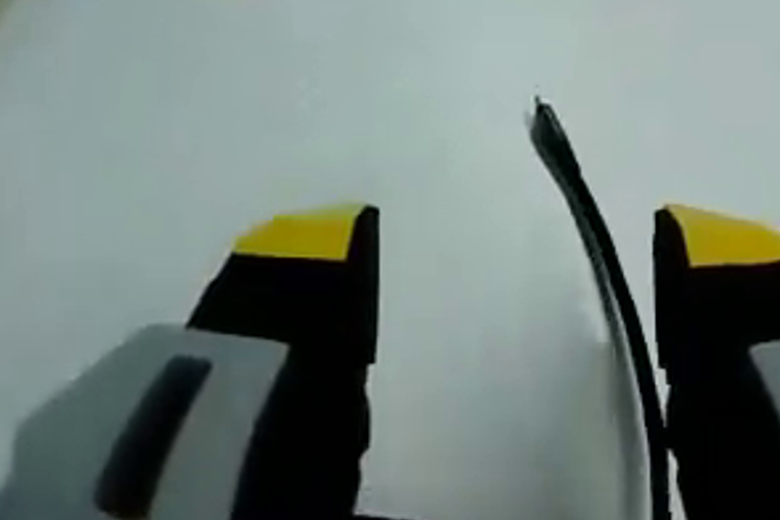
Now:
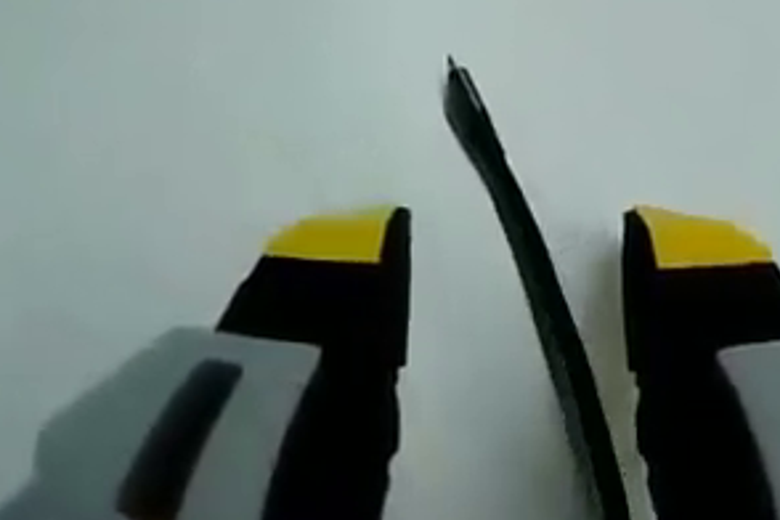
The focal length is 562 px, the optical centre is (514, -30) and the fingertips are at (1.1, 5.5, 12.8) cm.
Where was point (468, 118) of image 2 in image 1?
[552, 146]
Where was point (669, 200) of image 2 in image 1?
[704, 203]
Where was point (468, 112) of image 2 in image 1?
[552, 141]
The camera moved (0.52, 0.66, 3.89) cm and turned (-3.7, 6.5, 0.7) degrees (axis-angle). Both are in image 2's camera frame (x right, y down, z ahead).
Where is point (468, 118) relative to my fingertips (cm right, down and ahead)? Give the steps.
Match in image 1: (552, 146)
Lens distortion: too large to triangulate
Estimated depth ≈ 15.6 cm
Right of the camera = (x − centre x) × depth / focal length = (468 − 514) × 15.6 / 562 = -1.3 cm
Down from the camera = (y − centre y) × depth / focal length = (118 − (-30)) × 15.6 / 562 = 4.1 cm
From the fingertips = (right, down, depth) − fingertips = (-1.3, 4.1, 15.6) − (1.1, 5.5, 12.8) = (-2.4, -1.4, 2.8) cm
Between the fingers? no
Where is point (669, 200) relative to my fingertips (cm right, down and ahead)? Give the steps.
Match in image 1: (704, 203)
Lens distortion: too large to triangulate
Estimated depth ≈ 13.7 cm
Right of the camera ≈ 4.1 cm
Down from the camera ≈ 6.1 cm
From the fingertips = (right, down, depth) − fingertips = (4.1, 6.1, 13.7) − (1.1, 5.5, 12.8) = (3.0, 0.6, 0.9) cm
Between the fingers? maybe
